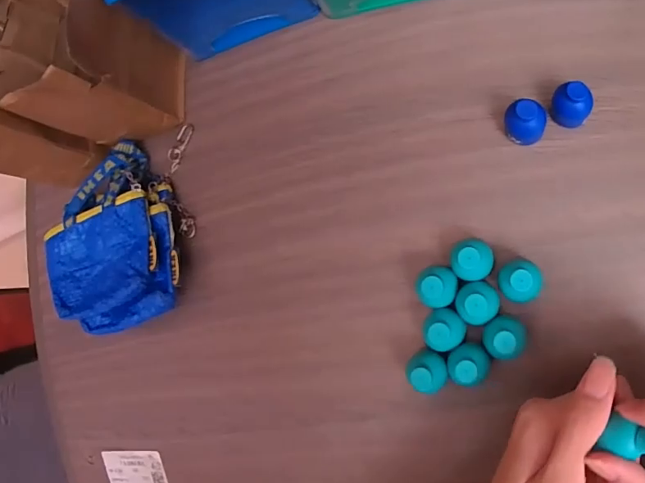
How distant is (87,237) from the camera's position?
367mm

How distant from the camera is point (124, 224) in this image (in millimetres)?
367

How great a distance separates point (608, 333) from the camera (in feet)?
0.906

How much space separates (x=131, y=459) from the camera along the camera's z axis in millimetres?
405

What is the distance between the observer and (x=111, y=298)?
0.347 meters

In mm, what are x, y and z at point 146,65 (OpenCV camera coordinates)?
(-143, -131, 353)

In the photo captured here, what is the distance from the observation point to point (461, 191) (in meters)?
0.313

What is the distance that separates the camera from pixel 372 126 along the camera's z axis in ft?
1.110

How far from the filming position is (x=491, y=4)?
319mm

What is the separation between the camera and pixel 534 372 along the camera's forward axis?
0.292 m
